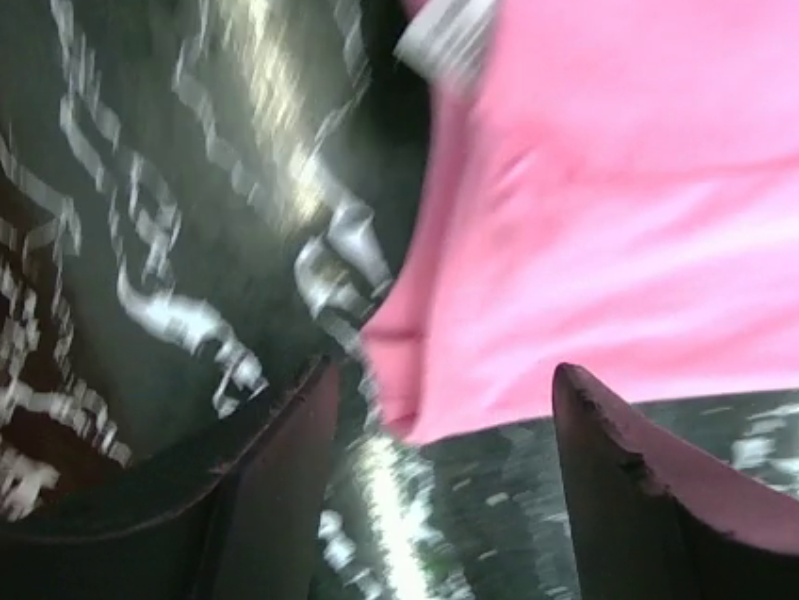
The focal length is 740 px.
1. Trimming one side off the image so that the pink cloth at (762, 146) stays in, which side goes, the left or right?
left
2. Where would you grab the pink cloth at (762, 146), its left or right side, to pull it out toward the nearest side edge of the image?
right
